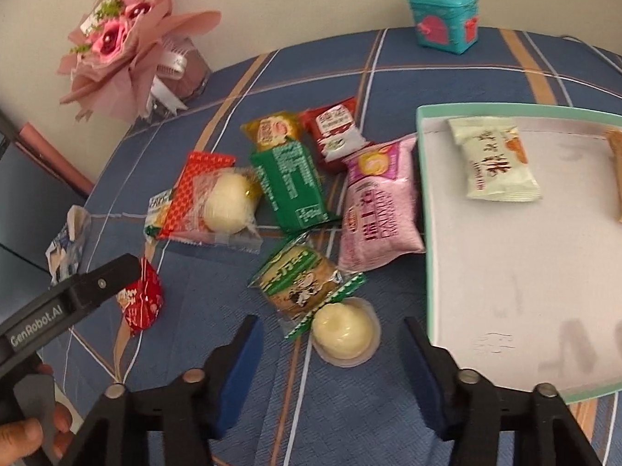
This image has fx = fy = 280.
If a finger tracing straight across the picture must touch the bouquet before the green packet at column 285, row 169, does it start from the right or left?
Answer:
left
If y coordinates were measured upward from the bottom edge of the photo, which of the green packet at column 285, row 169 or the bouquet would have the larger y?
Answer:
the bouquet
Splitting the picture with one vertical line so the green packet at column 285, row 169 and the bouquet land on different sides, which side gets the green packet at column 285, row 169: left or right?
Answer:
right
